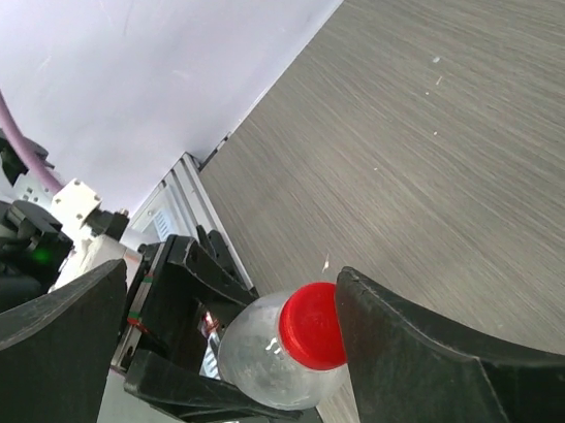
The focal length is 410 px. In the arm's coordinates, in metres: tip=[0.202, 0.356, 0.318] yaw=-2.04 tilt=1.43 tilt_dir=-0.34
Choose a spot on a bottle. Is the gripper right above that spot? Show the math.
Bottle: at (300, 354)
Spot straight below the gripper: (471, 372)
Gap right in the image ≈ 0.012 m, after correcting for the viewing angle (in raw pixels, the point is left of the landing spot)
Gap up in the image ≈ -0.028 m, after correcting for the viewing angle (in raw pixels, the point is above the landing spot)
Image right, in the arm's axes = (cos(yaw), sin(yaw)) = (cos(-2.04), sin(-2.04)) = (-0.452, -0.892)
Image up, in the arm's axes = (-sin(yaw), cos(yaw)) = (0.892, -0.452)
Move = gap right · image right + gap up · image up = 0.012 · (-0.452, -0.892) + (-0.028) · (0.892, -0.452) = (-0.030, 0.002) m
New position = tip + move = (0.202, 0.356) + (-0.030, 0.002) = (0.172, 0.358) m
Distance to move = √((-0.030)² + 0.002²) = 0.030 m
Lined up (within 0.02 m)? 0.030 ≥ 0.02, so no
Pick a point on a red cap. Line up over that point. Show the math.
Red cap: at (311, 337)
Spot straight below the gripper: (471, 372)
Gap right in the image ≈ 0.017 m, after correcting for the viewing angle (in raw pixels, the point is left of the landing spot)
Gap up in the image ≈ -0.022 m, after correcting for the viewing angle (in raw pixels, the point is above the landing spot)
Image right, in the arm's axes = (cos(yaw), sin(yaw)) = (cos(-2.04), sin(-2.04)) = (-0.452, -0.892)
Image up, in the arm's axes = (-sin(yaw), cos(yaw)) = (0.892, -0.452)
Move = gap right · image right + gap up · image up = 0.017 · (-0.452, -0.892) + (-0.022) · (0.892, -0.452) = (-0.027, -0.005) m
New position = tip + move = (0.202, 0.356) + (-0.027, -0.005) = (0.175, 0.351) m
Distance to move = √((-0.027)² + (-0.005)²) = 0.027 m
Lined up before the move (within 0.02 m)? 0.027 ≥ 0.02, so no
